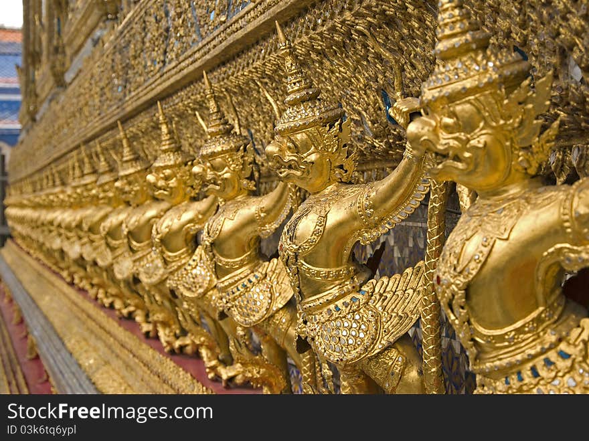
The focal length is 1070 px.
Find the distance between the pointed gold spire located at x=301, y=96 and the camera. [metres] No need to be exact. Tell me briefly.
Depth: 2.3 m.
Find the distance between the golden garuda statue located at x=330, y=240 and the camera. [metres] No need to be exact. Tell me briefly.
Depth: 2.2 m.
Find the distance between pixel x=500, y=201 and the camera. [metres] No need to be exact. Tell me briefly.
Depth: 1.8 m.
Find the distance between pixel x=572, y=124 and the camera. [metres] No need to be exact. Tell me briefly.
Depth: 2.0 m.
